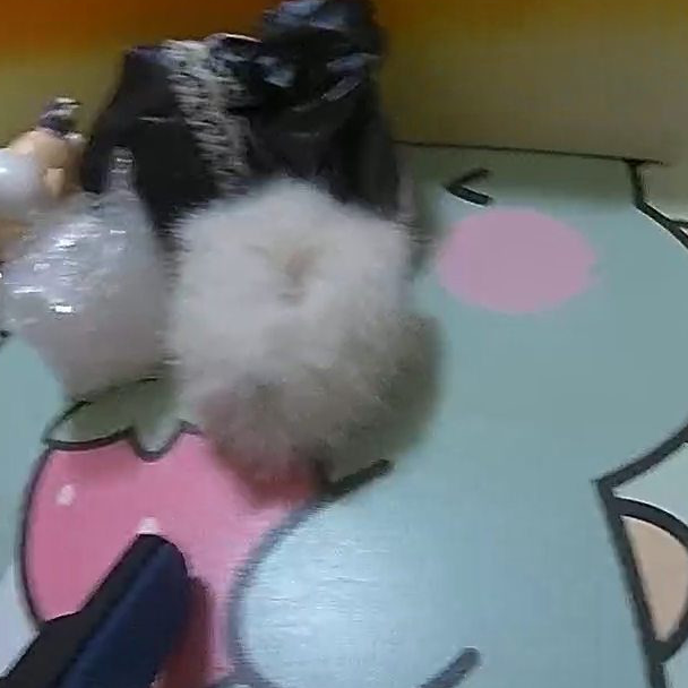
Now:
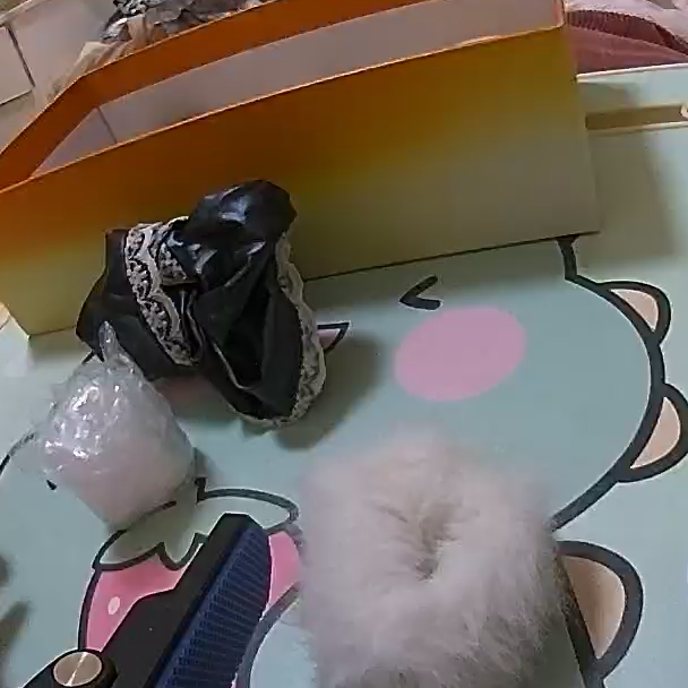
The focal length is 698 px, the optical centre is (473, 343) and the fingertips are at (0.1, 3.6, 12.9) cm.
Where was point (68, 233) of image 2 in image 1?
[63, 43]
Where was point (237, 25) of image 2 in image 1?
out of view
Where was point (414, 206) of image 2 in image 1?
[483, 87]
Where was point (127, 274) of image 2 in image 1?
[172, 89]
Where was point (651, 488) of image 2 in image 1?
out of view
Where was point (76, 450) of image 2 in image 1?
[55, 300]
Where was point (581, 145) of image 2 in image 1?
out of view
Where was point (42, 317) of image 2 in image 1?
[14, 133]
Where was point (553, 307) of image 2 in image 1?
[621, 233]
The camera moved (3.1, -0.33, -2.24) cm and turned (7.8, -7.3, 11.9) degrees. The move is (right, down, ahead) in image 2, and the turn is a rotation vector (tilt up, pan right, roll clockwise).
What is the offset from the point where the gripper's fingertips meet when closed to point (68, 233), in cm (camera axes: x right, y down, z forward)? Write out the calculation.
Match in image 1: (63, 43)
Lens distortion: too large to triangulate
Estimated depth ≈ 20.9 cm
Right of the camera ≈ -14.0 cm
Down from the camera ≈ -3.8 cm
From the fingertips = (right, down, depth) - fingertips = (-14.0, -3.8, 20.9) - (0.1, 3.6, 12.9) = (-14.1, -7.4, 8.0) cm
Between the fingers? no
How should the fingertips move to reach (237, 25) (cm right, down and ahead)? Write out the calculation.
Match in image 1: out of view, so can't triangulate
Estimated depth ≈ 27.9 cm
Right of the camera ≈ -10.7 cm
Down from the camera ≈ -14.4 cm
From the fingertips = (right, down, depth) - fingertips = (-10.7, -14.4, 27.9) - (0.1, 3.6, 12.9) = (-10.8, -18.0, 15.0) cm
Between the fingers? no
